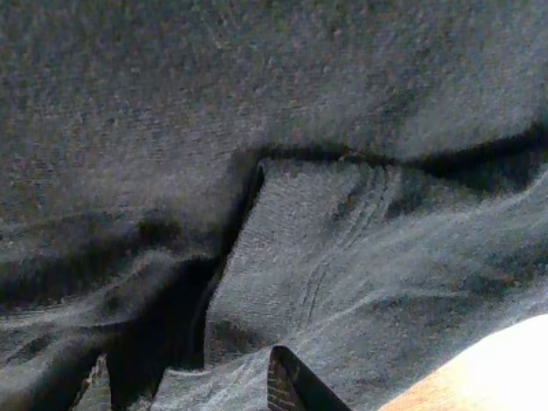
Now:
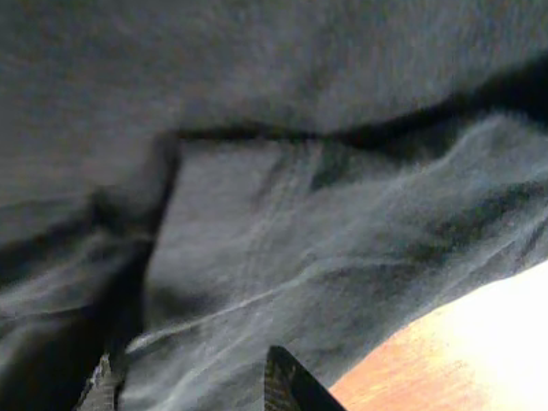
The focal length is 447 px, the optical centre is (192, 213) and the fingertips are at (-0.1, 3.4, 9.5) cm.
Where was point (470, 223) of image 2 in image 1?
[535, 259]
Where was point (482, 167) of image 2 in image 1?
out of view
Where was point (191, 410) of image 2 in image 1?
out of view
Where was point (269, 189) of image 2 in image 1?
[345, 215]
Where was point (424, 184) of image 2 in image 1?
[491, 216]
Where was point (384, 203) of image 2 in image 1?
[447, 233]
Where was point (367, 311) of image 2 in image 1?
[417, 343]
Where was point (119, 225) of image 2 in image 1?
[180, 242]
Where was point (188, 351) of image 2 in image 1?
[226, 371]
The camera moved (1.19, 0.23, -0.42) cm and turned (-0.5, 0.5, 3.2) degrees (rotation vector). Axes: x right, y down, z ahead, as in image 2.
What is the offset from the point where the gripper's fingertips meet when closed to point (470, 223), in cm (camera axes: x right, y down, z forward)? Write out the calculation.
Same point in image 1: (535, 259)
Lens distortion: small
Corrected for the turn = (535, 259) rotated by (0.5, -0.5, -3.2) degrees = (531, 236)
Shift in x = 531 - 470 = 61 px
Pixels from centre = 531 - 192 = 339 px
Depth = (focal length * move right - pixels from centre * move ahead) / shift = (447 * 1.19 - 339 * (-0.42)) / 61 = (531.93 - (-142.38)) / 61 = 674.31 / 61 = 11.1 cm
Right of the camera = (x - centre x) * depth / focal length = (470 - 192) * 11.1 / 447 = 6.9 cm
Down from the camera = (y - centre y) * depth / focal length = (223 - 213) * 11.1 / 447 = 0.2 cm
From the fingertips = (right, down, depth) - fingertips = (6.9, 0.2, 11.1) - (-0.1, 3.4, 9.5) = (7.0, -3.2, 1.6) cm
Between the fingers? no
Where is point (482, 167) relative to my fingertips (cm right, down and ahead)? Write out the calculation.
Same point in image 1: out of view, so can't triangulate
Estimated depth ~ 9.6 cm
Right of the camera = (x - centre x) * depth / focal length = (482 - 192) * 9.6 / 447 = 6.2 cm
Down from the camera = (y - centre y) * depth / focal length = (167 - 213) * 9.6 / 447 = -1.0 cm
From the fingertips = (right, down, depth) - fingertips = (6.2, -1.0, 9.6) - (-0.1, 3.4, 9.5) = (6.3, -4.4, 0.1) cm
Between the fingers? no
